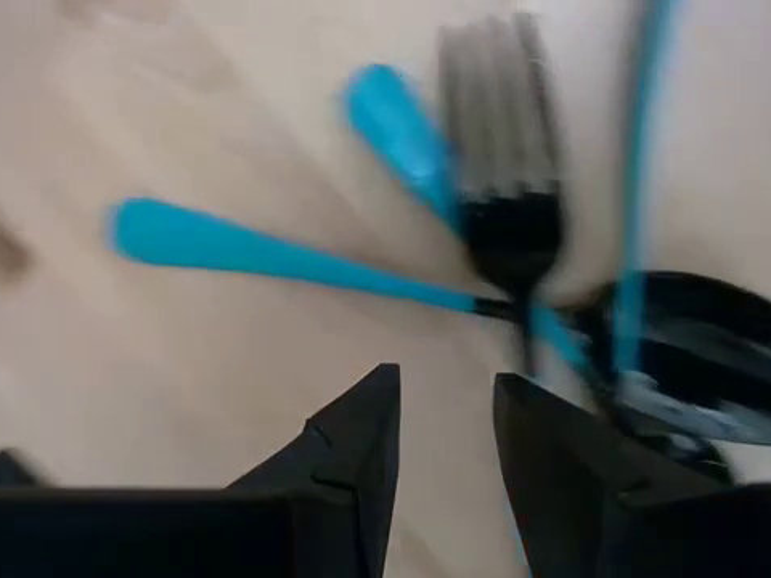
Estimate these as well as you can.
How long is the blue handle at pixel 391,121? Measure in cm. 4.6cm
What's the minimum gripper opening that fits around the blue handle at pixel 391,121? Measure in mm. 16mm
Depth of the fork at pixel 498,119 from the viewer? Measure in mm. 129mm
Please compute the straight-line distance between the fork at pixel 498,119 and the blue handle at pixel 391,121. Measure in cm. 2.7cm
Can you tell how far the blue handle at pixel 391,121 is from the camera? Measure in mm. 132mm
